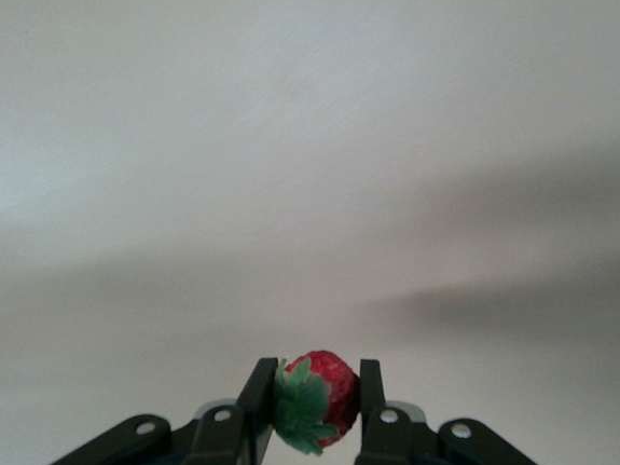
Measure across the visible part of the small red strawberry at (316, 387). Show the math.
Actual span ~ 3.2 cm
Edges: (316, 351), (316, 453)
Span in the image = 453 - 351 = 102 px
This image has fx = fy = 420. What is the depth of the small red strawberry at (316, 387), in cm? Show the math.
Distance from the camera = focal length * actual span / span in the image = 420 * 3.2 / 102 = 13.2 cm
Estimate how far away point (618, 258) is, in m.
0.220
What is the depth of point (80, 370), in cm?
33.4
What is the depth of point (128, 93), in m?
0.265
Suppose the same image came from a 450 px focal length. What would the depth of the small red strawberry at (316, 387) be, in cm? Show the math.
Distance from the camera = focal length * actual span / span in the image = 450 * 3.2 / 102 = 14.1 cm
